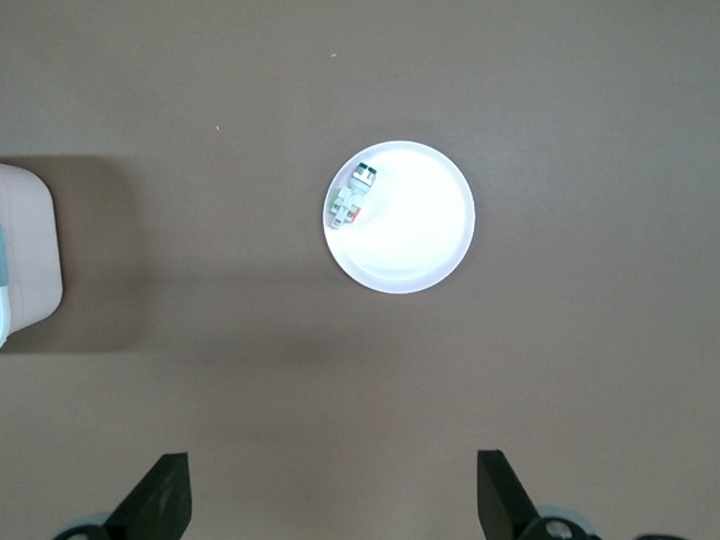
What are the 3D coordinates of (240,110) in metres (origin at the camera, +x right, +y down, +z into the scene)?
(-0.148, -0.197, 0.608)

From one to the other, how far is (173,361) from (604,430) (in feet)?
1.909

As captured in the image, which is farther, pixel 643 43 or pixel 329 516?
pixel 329 516

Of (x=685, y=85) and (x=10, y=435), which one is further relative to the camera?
(x=10, y=435)

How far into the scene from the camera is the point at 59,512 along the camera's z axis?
688 mm

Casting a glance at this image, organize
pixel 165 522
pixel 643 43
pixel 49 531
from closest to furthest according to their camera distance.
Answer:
pixel 165 522 → pixel 643 43 → pixel 49 531

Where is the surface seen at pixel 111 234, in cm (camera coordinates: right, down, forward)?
(-32.2, -4.6, 63.4)

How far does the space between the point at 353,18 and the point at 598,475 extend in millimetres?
666

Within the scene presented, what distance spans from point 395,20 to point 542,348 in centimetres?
44.5

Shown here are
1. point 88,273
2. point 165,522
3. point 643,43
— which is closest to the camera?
point 165,522

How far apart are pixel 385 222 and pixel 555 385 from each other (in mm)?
308

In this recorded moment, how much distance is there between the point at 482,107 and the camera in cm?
59.3

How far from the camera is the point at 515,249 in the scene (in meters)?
0.611

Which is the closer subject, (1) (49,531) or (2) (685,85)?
(2) (685,85)

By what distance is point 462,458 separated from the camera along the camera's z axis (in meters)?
0.648

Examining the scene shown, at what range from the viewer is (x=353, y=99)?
60.0 centimetres

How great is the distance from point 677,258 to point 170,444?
710 mm

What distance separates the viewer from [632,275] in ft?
1.994

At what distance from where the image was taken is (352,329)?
0.634 metres

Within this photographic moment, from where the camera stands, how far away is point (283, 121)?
0.607 metres

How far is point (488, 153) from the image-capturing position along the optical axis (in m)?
0.599

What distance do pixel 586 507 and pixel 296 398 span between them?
423 millimetres

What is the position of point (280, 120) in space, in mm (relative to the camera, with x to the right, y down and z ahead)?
(-98, -184, 607)
